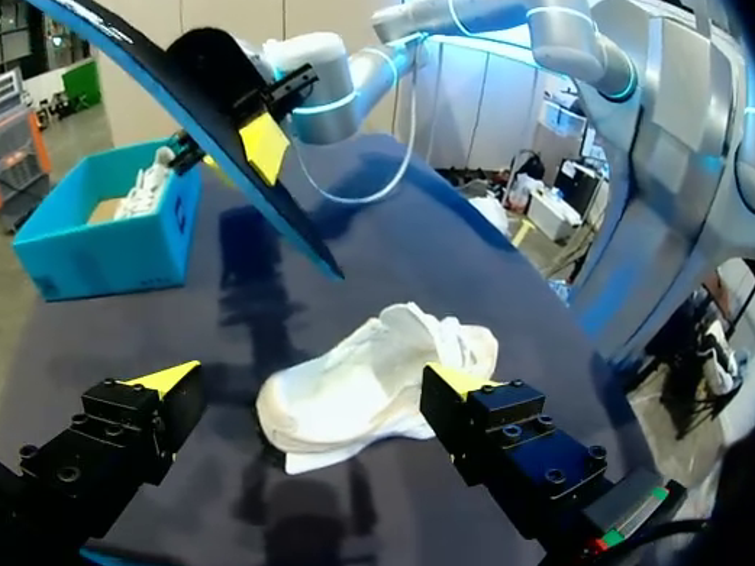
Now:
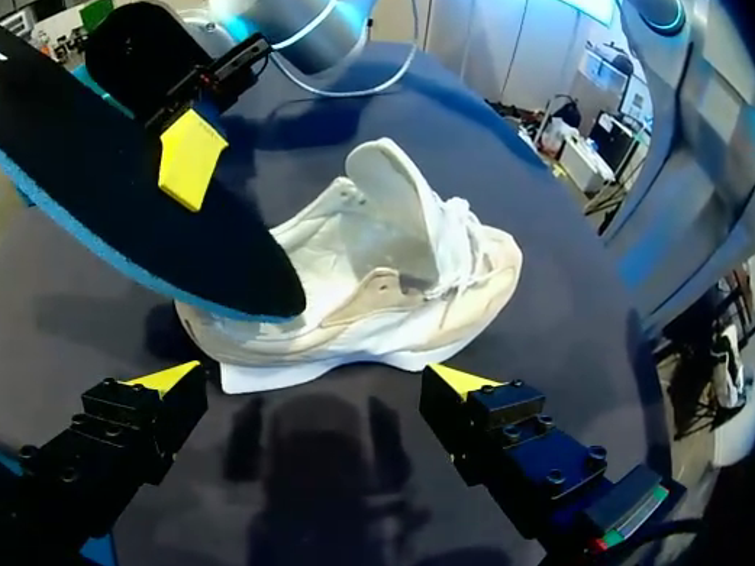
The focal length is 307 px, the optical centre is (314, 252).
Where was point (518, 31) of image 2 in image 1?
[479, 97]
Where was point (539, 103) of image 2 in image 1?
[504, 162]
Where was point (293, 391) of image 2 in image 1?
[339, 466]
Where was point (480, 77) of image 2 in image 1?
[447, 146]
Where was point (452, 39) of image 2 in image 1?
[420, 118]
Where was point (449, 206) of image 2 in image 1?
[444, 325]
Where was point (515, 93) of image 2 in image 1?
[480, 156]
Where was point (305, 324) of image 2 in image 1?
[359, 422]
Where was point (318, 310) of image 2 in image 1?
[366, 411]
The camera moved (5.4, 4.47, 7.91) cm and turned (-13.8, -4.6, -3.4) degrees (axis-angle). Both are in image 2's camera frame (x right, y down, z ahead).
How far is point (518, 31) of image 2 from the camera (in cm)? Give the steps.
Match in image 1: (479, 97)
Lens distortion: too large to triangulate
Estimated depth ≈ 149.3 cm
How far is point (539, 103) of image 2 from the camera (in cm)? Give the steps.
Match in image 1: (504, 162)
Lens distortion: too large to triangulate
Estimated depth ≈ 200.2 cm
